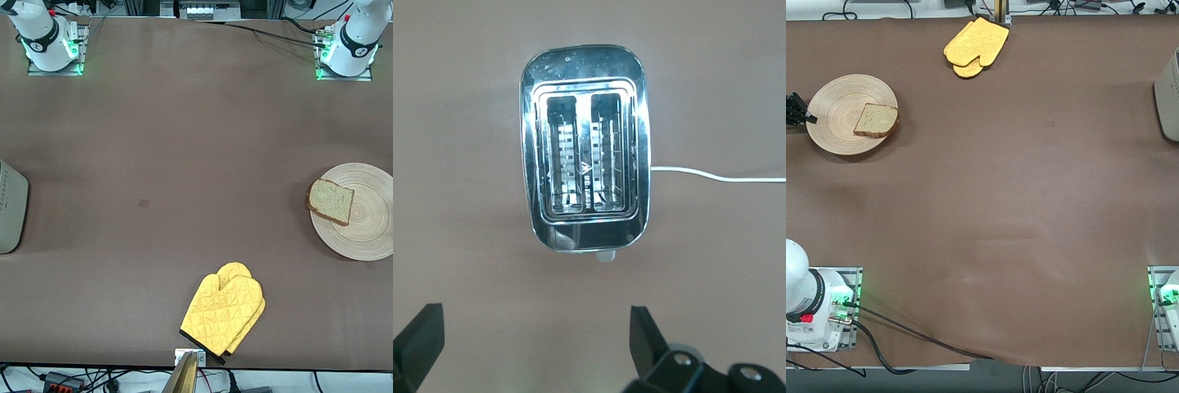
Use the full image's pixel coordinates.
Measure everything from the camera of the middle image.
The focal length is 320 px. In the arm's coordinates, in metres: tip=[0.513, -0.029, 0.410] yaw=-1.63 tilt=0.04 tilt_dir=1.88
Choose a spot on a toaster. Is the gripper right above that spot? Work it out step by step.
Toaster: pixel (584, 147)
Spot straight below the gripper: (557, 221)
Error right in the image ≈ 0.035 m
Error up in the image ≈ 0.091 m
Image right, in the arm's axes = (cos(yaw), sin(yaw)) = (cos(-1.63), sin(-1.63)) = (-0.059, -0.998)
Image up, in the arm's axes = (-sin(yaw), cos(yaw)) = (0.998, -0.059)
Move = error right · image right + error up · image up = 0.035 · (-0.059, -0.998) + 0.091 · (0.998, -0.059) = (0.089, -0.040) m
Goal = tip + move = (0.513, -0.029) + (0.089, -0.040) = (0.602, -0.069) m
Length of the move = √(0.089² + (-0.040)²) = 0.098 m
Lined up (within 0.02 m)? 0.098 ≥ 0.02, so no
